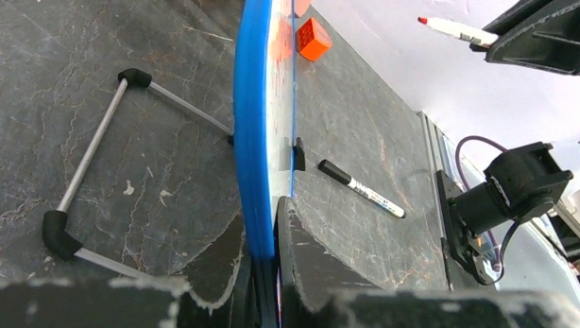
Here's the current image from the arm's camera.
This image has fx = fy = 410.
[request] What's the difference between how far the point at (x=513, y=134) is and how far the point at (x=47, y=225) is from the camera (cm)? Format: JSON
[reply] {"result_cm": 68.4}
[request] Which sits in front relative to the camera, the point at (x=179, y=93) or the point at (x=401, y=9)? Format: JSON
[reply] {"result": "point at (x=179, y=93)"}
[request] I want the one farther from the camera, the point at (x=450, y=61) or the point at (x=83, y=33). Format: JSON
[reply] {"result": "point at (x=450, y=61)"}
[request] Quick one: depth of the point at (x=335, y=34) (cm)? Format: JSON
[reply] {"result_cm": 75.0}
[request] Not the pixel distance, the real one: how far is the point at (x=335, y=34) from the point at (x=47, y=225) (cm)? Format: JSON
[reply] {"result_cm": 64.9}
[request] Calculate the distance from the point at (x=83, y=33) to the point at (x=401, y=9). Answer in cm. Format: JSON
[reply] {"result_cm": 62.4}
